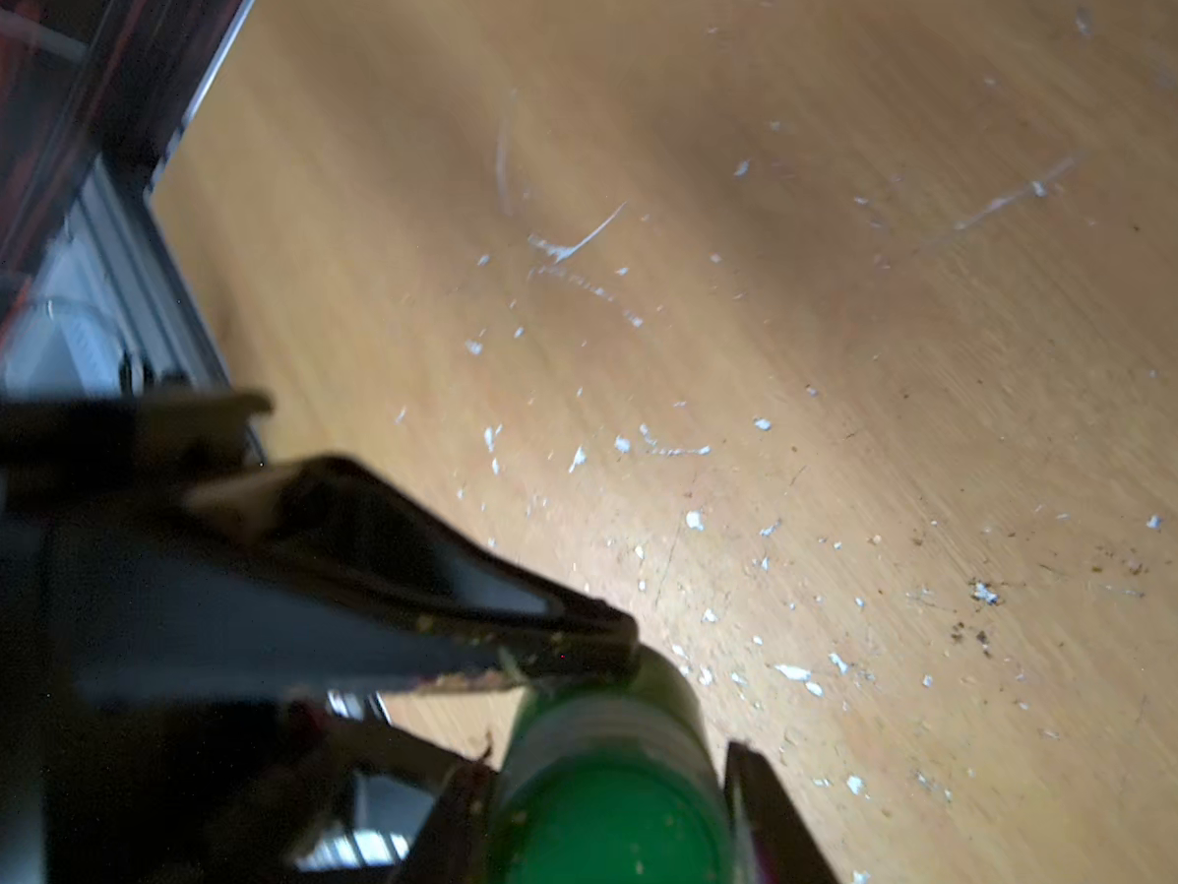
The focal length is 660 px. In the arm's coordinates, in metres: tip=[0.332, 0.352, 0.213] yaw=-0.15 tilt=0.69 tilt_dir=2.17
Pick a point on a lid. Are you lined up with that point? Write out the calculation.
Lid: at (661, 677)
Going straight down, the gripper lands at: (590, 797)
Offset right in the image ≈ 0.007 m
Offset up in the image ≈ 0.015 m
Image right, in the arm's axes = (cos(yaw), sin(yaw)) = (cos(-0.15), sin(-0.15)) = (0.989, -0.149)
Image up, in the arm's axes = (-sin(yaw), cos(yaw)) = (0.149, 0.989)
Move = offset right * image right + offset up * image up = 0.007 * (0.989, -0.149) + 0.015 * (0.149, 0.989) = (0.009, 0.014) m
Goal = tip + move = (0.332, 0.352) + (0.009, 0.014) = (0.341, 0.366) m
Distance to move = sqrt(0.009^2 + 0.014^2) = 0.017 m
Lined up (within 0.02 m)? 0.017 < 0.02, so yes
